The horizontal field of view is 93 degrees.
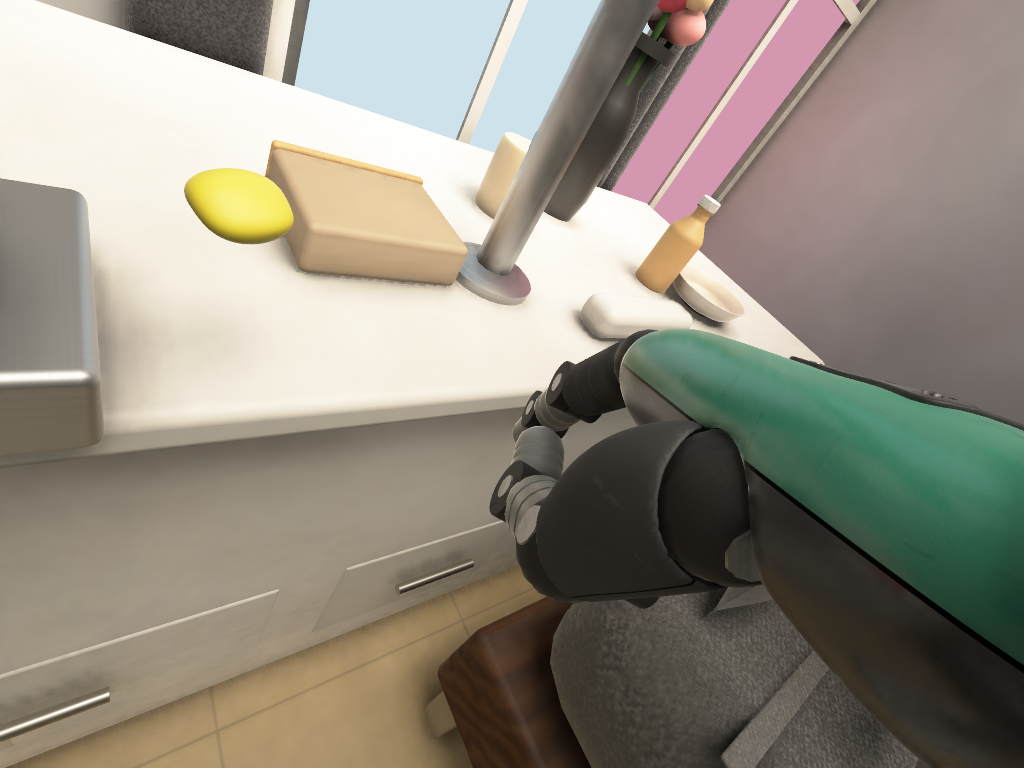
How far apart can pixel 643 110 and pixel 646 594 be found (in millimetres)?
1370

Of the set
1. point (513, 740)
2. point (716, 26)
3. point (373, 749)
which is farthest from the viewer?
point (716, 26)

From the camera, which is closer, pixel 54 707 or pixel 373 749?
pixel 54 707

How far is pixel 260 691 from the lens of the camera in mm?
874

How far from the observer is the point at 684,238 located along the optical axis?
0.85m

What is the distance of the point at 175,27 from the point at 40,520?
0.71 meters

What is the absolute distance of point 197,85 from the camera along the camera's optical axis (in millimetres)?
643

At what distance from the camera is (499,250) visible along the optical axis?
0.59 m

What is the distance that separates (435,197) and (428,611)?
35.30 inches

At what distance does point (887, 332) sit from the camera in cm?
140.6

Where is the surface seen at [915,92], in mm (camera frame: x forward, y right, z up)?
(1331, 1113, 804)

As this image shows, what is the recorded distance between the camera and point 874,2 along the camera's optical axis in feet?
4.55

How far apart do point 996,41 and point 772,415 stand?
1836 mm

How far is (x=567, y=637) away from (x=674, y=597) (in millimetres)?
168

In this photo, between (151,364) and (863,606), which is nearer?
(863,606)

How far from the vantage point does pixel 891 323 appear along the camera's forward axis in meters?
1.40

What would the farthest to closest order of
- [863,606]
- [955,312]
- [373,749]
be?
[955,312] → [373,749] → [863,606]

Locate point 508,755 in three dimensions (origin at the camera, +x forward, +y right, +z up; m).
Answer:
(0.747, -0.005, -0.575)

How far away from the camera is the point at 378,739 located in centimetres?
90.5

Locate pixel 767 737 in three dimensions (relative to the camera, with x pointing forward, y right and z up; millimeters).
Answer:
(577, 306, -423)

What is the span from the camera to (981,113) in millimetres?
1236

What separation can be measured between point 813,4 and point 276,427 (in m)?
1.72

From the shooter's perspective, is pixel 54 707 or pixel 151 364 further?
pixel 54 707
